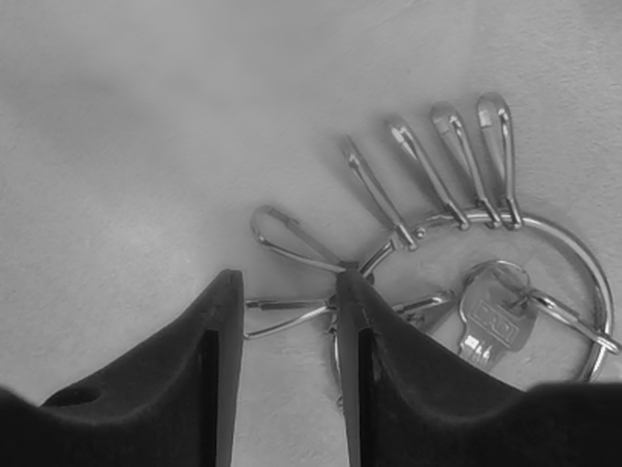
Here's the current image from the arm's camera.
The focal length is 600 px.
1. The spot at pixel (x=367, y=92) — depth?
Approximately 15.8 cm.
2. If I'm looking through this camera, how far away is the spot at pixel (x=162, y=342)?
Approximately 9.7 cm.
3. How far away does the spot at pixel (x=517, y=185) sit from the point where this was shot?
Approximately 16.9 cm.
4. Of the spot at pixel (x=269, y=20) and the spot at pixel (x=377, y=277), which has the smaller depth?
The spot at pixel (x=269, y=20).
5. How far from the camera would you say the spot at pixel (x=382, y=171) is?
Approximately 16.6 cm.
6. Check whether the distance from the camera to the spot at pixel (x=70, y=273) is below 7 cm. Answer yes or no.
No.
